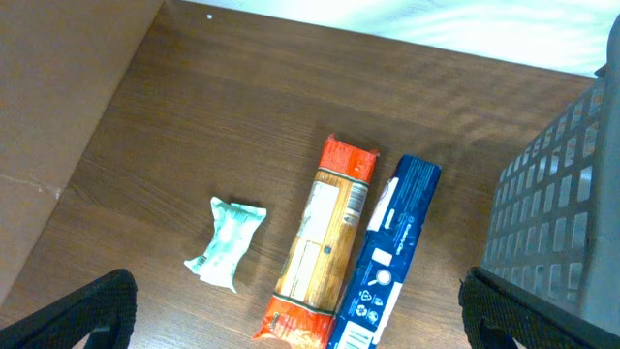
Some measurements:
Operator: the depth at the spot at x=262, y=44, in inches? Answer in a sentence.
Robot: Along the camera's viewing axis, the spot at x=262, y=44 is 22.5 inches out.
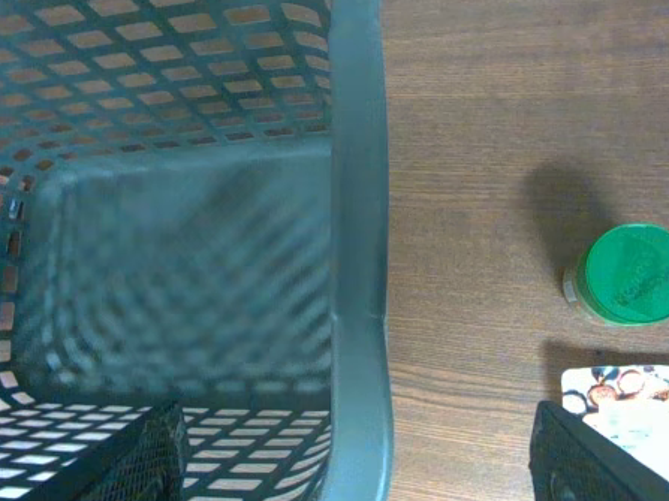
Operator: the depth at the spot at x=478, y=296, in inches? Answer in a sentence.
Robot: Along the camera's viewing axis, the spot at x=478, y=296 is 15.9 inches out.
